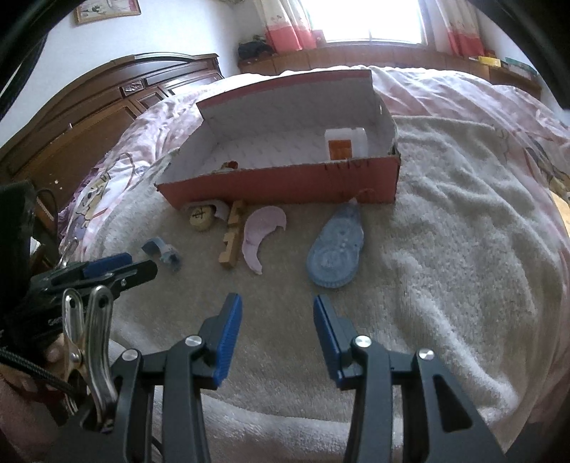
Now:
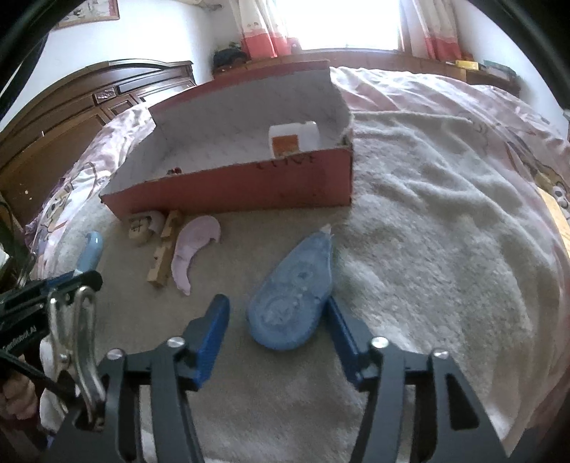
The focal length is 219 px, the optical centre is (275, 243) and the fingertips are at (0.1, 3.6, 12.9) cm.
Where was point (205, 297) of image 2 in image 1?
[276, 276]
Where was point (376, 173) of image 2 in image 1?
[414, 176]
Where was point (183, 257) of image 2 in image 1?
[252, 242]
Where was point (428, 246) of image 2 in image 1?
[455, 239]
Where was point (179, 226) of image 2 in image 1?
[244, 214]
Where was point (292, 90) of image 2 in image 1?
[338, 96]
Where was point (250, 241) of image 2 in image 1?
[313, 230]
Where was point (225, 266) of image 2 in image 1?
[292, 250]
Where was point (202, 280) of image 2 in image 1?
[272, 262]
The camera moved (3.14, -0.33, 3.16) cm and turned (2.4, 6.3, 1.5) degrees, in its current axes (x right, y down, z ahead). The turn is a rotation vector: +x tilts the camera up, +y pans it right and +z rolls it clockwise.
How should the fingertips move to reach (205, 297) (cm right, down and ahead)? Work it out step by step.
In image 1: (276, 276)
Lens distortion: too large to triangulate
Depth ≈ 14.3 cm
Right of the camera ≈ -4.9 cm
Down from the camera ≈ 3.7 cm
From the fingertips = (right, down, depth) - fingertips = (-4.9, 3.7, 14.3) - (0.1, 3.6, 12.9) = (-5.0, 0.1, 1.4) cm
Would the fingertips close on that exact spot? no
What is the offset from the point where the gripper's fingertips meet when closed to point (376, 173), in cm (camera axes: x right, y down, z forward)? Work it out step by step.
In image 1: (414, 176)
Lens distortion: too large to triangulate
Depth ≈ 17.7 cm
Right of the camera ≈ 9.2 cm
Down from the camera ≈ -6.4 cm
From the fingertips = (right, down, depth) - fingertips = (9.2, -6.4, 17.7) - (0.1, 3.6, 12.9) = (9.1, -10.0, 4.8) cm
Would the fingertips close on that exact spot? no
